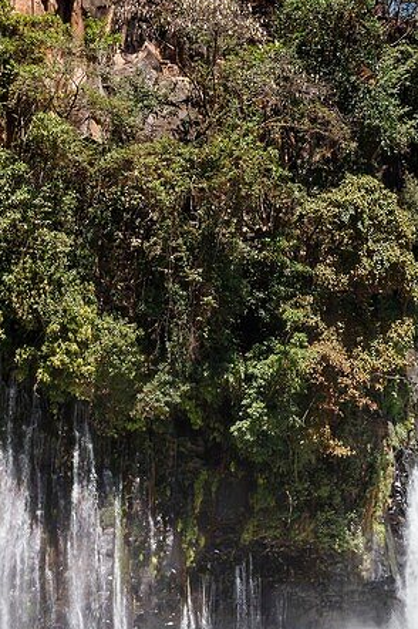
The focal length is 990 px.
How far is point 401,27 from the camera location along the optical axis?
22227 millimetres

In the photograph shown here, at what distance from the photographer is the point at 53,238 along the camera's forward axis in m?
16.4

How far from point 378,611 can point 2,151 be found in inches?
395

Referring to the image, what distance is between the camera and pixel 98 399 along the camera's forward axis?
54.2 feet

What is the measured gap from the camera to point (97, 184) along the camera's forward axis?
17157 millimetres

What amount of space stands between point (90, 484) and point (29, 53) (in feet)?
24.3

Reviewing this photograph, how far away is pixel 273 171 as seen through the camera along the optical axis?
17.8m

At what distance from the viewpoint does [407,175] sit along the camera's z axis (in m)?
20.7

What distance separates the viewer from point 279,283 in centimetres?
1739

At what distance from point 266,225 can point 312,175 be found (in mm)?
2113

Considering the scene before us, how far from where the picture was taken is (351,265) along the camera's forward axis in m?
17.5

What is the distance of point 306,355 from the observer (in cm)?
1652

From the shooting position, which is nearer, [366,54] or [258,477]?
[258,477]

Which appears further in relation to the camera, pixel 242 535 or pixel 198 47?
pixel 198 47

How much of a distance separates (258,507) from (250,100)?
778 centimetres

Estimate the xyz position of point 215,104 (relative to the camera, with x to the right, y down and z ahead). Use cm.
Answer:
(14, -410, 1945)

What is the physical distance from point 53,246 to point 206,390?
3.45 meters

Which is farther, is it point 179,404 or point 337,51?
point 337,51

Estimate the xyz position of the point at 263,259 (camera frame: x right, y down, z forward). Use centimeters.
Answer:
(97, -96, 1740)

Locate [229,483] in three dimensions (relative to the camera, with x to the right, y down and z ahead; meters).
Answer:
(0.37, 2.89, 17.08)

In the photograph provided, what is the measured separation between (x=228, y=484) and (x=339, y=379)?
104 inches
